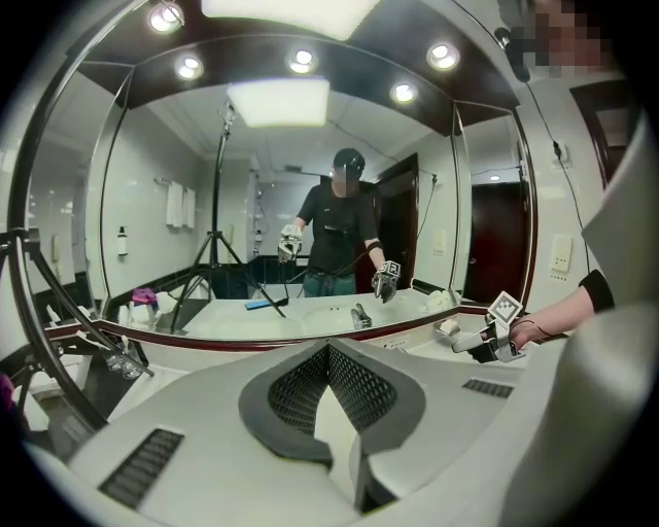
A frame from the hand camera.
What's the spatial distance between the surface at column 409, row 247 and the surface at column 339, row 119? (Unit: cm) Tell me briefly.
Approximately 121.7 cm.
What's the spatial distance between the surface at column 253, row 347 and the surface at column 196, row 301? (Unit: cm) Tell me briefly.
Approximately 78.1 cm.
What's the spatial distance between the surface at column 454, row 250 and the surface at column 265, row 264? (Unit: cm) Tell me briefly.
Approximately 231.1 cm.
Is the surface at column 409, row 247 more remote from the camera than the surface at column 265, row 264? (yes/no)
no
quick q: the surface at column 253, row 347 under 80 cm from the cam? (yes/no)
yes
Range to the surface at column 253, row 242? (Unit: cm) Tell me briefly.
I'd say 198.1 cm.
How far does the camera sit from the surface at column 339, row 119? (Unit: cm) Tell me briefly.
About 97.7 cm from the camera.
